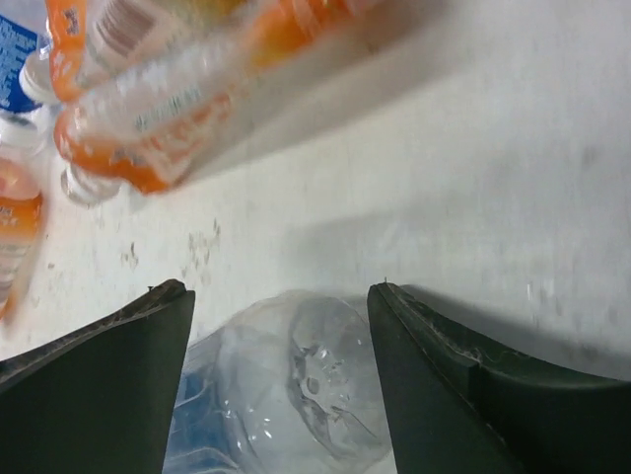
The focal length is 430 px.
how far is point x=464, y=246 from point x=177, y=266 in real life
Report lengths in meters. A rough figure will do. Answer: approx 0.15m
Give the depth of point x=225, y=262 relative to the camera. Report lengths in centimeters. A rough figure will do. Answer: Depth: 21cm.
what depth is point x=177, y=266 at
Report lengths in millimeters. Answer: Looks like 230mm.
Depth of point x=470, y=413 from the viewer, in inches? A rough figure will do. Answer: It's roughly 3in from the lens.
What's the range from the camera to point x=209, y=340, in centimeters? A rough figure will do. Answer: Roughly 21cm from the viewpoint.
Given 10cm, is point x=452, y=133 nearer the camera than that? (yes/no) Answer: no
